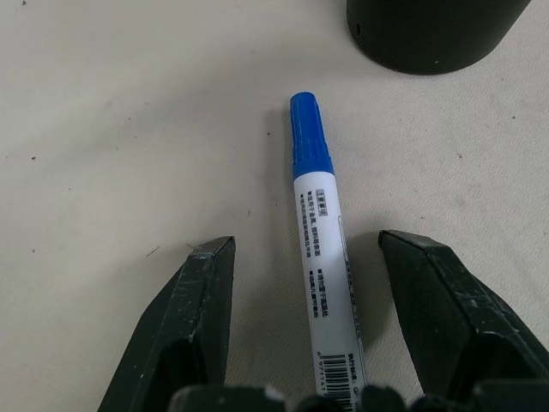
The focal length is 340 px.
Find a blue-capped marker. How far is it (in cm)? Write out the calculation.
Location: (322, 249)
Endpoints: (301, 254), (346, 249)
Span in the image = √((346 − 301)² + (254 − 249)²) = 45 px
Physical span ≈ 1.3 cm
Depth = focal length × physical span ÷ span in the image = 340 × 1.3 ÷ 45 = 9.8 cm
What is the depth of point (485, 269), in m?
0.103
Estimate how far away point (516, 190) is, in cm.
11.0
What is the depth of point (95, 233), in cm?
12.7
